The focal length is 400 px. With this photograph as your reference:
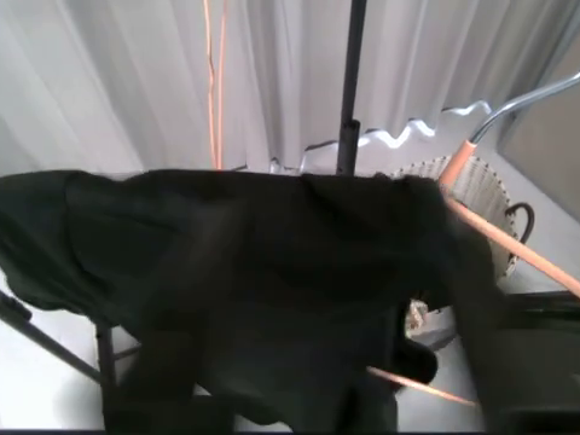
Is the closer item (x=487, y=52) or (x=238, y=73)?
(x=238, y=73)

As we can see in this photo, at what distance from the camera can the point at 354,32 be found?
0.576 meters

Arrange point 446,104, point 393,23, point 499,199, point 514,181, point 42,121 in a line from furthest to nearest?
1. point 446,104
2. point 514,181
3. point 393,23
4. point 42,121
5. point 499,199

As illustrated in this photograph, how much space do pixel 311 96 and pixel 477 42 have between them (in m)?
0.714

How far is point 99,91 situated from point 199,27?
35.3cm

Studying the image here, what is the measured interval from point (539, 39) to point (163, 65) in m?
1.520

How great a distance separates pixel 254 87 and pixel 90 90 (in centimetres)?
50.3

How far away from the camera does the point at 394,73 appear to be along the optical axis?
1.515m

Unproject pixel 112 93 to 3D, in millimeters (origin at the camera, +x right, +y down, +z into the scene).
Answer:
(-534, -374, 1186)

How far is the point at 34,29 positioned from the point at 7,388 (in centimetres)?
100.5

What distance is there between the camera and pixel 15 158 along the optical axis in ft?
4.054

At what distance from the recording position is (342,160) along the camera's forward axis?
0.757 m

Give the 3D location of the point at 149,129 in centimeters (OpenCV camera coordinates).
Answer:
(-48.2, -30.0, 135.1)

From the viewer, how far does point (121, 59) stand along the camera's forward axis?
113.0 centimetres

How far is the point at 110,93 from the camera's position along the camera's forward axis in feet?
3.881

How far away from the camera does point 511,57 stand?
1.689m

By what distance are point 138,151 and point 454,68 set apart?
129.7cm

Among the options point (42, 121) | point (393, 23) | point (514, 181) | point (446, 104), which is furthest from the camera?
point (446, 104)

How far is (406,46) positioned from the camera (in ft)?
4.664

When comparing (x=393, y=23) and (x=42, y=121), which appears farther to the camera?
(x=393, y=23)

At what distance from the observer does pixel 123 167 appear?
4.692ft

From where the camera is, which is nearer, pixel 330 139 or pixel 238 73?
pixel 238 73

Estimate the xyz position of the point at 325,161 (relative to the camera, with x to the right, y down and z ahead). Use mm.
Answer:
(153, -239, 1689)
